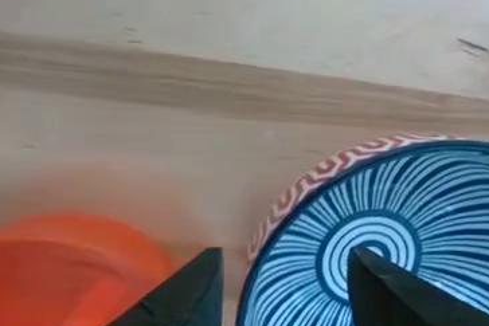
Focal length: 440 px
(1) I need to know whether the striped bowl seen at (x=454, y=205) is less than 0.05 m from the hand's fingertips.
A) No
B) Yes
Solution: A) No
